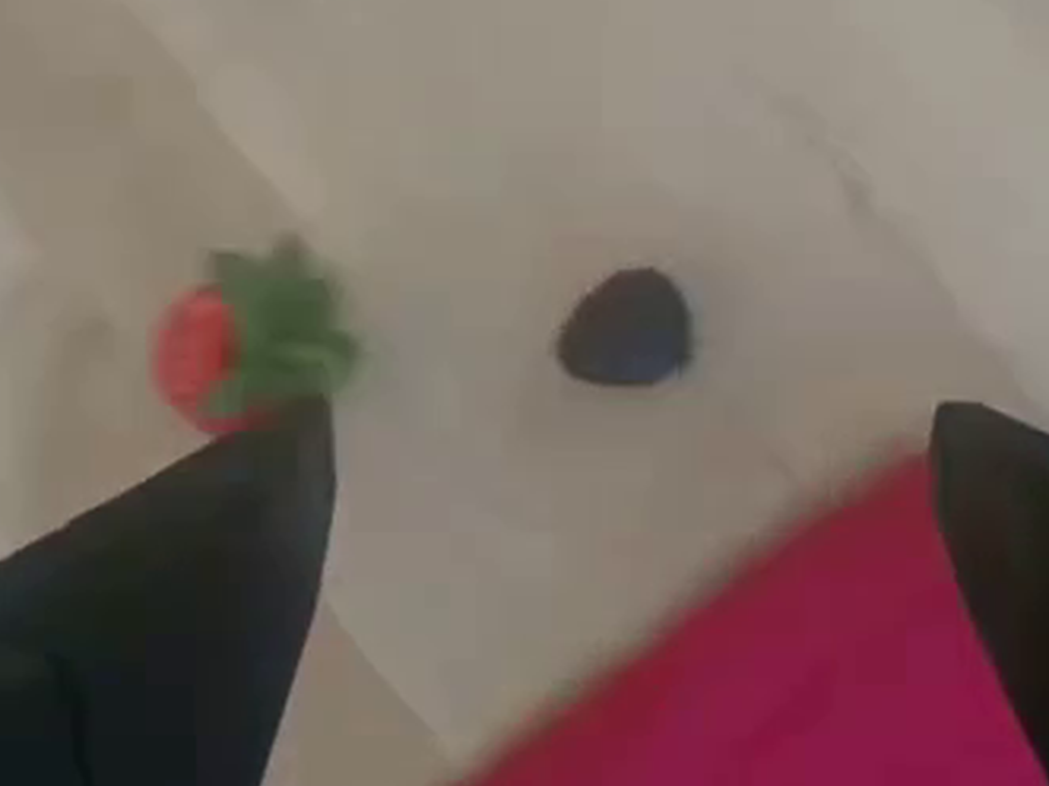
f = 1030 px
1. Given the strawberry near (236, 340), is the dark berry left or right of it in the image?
right
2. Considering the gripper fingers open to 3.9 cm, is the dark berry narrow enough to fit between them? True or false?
true
